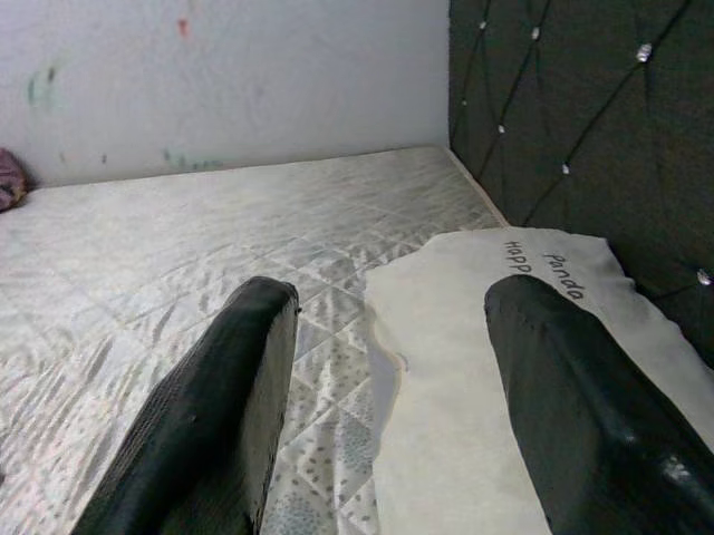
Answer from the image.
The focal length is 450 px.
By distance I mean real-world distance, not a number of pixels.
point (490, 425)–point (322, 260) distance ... 555 mm
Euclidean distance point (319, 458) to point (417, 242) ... 483 mm
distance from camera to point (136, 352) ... 677 mm
